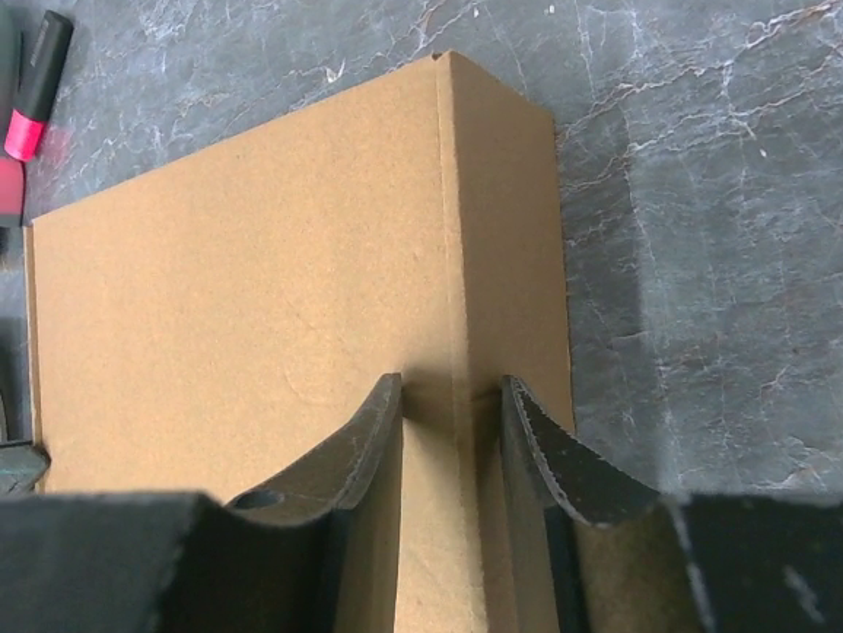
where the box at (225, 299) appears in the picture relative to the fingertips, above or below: Above.
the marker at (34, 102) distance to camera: 15.6 in.
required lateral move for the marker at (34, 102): Left.
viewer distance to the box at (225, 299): 7.6 in.
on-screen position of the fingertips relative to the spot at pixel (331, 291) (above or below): Below.
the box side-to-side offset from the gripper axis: Left by 3.1 in.
